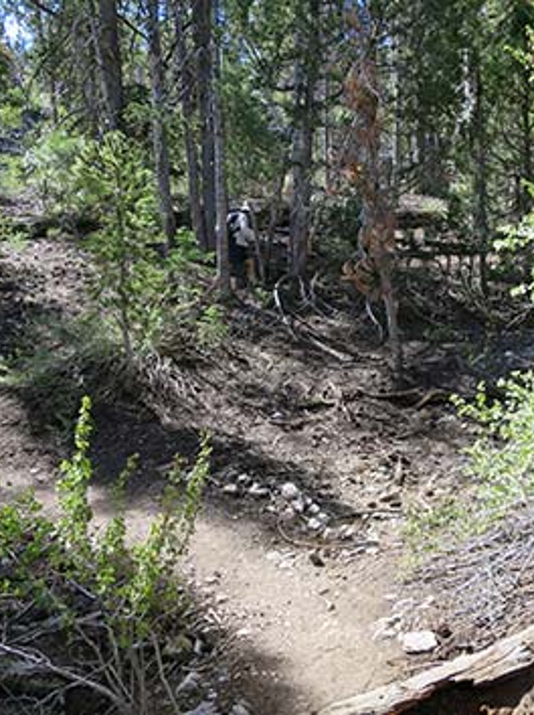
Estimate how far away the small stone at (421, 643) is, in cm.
281.6
